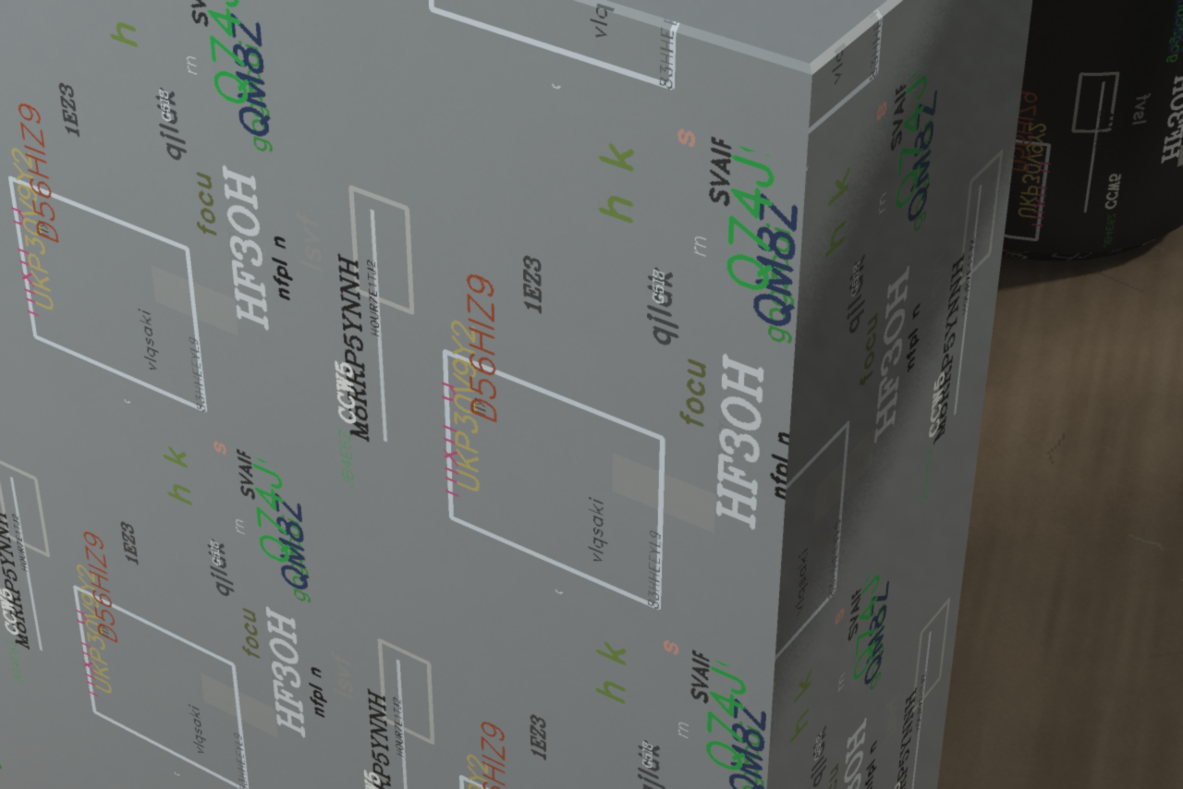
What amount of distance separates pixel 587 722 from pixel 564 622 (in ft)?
0.058

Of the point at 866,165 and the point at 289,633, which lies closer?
the point at 866,165

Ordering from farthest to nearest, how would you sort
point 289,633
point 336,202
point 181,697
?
point 181,697, point 289,633, point 336,202

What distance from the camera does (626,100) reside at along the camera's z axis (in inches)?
11.38

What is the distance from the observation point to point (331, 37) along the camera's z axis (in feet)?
1.022

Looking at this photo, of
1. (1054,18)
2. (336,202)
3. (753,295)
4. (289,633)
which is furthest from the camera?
(1054,18)

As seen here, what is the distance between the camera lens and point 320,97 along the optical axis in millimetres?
318

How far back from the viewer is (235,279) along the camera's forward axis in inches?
13.64

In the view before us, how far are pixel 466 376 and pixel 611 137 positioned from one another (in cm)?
5.0

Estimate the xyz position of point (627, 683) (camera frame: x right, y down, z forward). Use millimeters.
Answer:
(5, 40, 343)

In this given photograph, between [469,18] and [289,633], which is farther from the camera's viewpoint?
[289,633]

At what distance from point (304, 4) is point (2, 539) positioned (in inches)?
5.63

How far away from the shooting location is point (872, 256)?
0.305 m

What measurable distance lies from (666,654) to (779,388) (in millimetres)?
53

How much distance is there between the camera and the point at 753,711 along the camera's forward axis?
331mm

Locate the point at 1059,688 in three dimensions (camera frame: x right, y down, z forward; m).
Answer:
(0.093, 0.059, 0.493)

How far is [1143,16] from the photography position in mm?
573

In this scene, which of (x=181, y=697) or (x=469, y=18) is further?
(x=181, y=697)

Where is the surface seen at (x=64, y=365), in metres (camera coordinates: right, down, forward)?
(-0.081, -0.004, 0.381)

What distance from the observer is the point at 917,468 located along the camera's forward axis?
34.5 cm

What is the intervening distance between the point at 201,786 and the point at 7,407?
0.074 m

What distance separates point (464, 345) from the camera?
32.6 centimetres

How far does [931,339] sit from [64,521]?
15.1 cm
